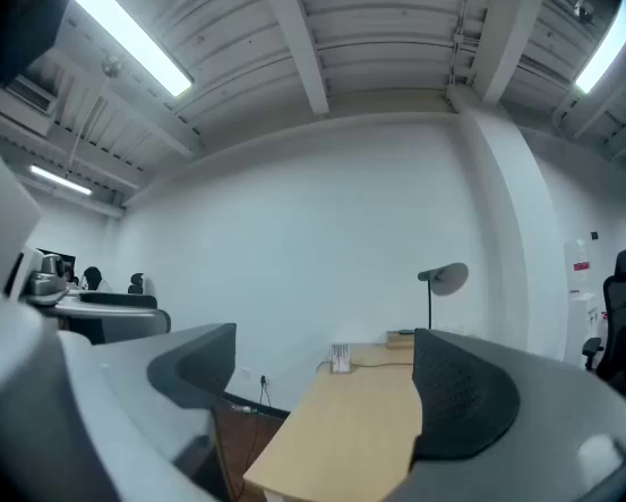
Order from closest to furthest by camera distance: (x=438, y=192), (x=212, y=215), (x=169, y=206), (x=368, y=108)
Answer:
(x=438, y=192) < (x=368, y=108) < (x=212, y=215) < (x=169, y=206)

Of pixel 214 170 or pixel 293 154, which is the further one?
pixel 214 170

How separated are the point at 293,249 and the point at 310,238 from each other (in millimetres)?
154

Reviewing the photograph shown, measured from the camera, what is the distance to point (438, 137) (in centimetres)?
104.0

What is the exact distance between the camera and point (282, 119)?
1.414 metres

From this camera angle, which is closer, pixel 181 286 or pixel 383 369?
pixel 383 369

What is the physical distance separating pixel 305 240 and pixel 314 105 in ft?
3.898

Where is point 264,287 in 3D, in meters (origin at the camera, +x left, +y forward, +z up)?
(0.382, 1.305, -0.285)

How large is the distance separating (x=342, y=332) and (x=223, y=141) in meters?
2.272

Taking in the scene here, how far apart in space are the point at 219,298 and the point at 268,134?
5.296 feet

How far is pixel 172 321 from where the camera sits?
164.7cm

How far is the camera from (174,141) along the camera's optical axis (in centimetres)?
150.4

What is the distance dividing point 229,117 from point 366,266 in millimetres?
2146

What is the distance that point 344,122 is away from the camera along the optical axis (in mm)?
1253

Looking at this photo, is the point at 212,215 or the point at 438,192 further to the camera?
the point at 212,215

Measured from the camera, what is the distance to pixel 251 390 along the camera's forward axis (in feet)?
4.009

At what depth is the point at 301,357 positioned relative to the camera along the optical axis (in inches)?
44.82

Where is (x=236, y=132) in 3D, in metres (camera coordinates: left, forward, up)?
(0.880, 1.610, 1.336)

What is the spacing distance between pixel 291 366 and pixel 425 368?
137.3cm

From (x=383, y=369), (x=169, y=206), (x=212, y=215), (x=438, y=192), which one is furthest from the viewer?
(x=169, y=206)

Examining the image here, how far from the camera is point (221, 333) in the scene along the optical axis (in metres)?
0.074

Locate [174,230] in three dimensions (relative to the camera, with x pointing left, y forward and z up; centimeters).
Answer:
(173.4, 181.6, 24.6)

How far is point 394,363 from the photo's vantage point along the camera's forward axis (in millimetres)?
717
